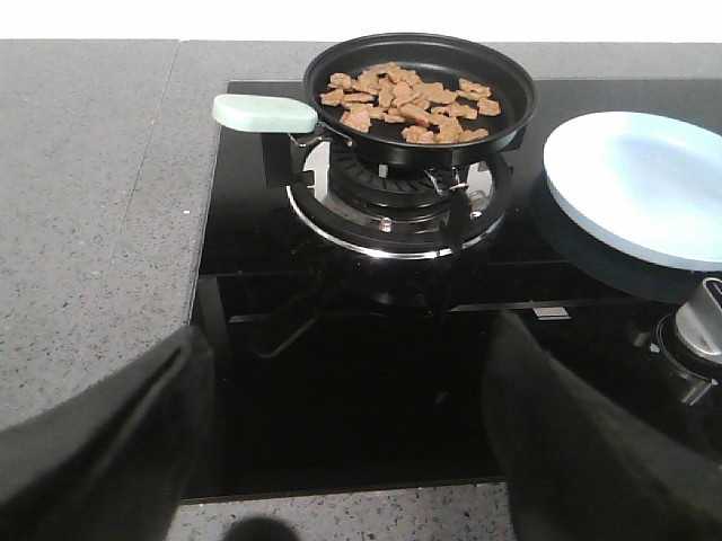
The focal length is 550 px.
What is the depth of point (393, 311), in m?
0.357
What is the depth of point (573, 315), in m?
0.360
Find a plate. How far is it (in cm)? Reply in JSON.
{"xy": [635, 177], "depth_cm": 46.8}
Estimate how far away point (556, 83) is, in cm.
59.4
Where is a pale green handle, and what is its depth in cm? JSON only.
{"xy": [237, 112], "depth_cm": 29.8}
